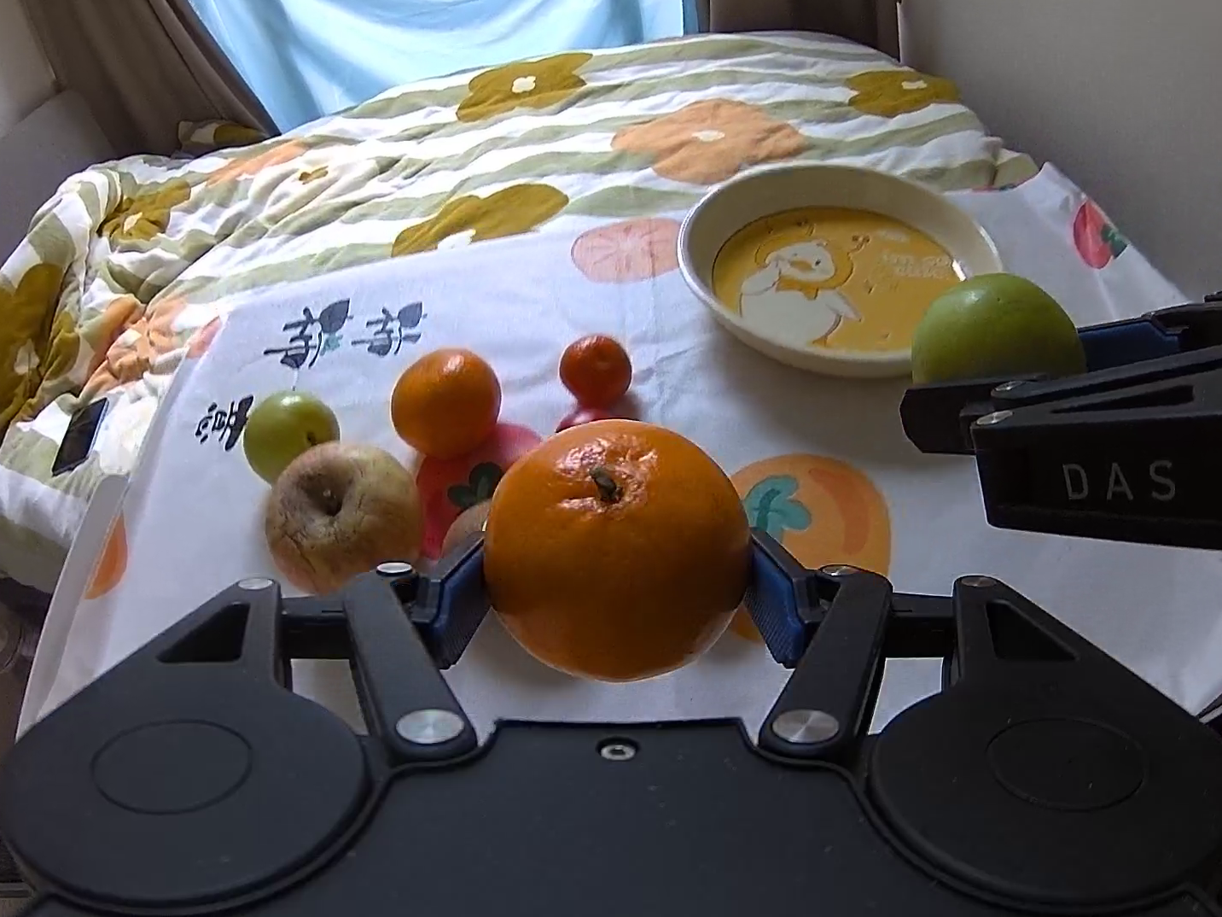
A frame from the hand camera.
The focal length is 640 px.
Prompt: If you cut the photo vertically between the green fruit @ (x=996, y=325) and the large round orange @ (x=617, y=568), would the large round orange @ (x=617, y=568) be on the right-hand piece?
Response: no

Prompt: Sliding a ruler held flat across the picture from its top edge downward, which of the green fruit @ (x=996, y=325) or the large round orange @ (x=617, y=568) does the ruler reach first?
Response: the green fruit

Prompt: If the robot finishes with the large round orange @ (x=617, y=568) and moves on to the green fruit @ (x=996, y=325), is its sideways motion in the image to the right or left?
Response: right

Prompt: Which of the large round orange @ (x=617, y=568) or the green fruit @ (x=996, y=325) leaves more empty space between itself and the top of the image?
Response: the large round orange

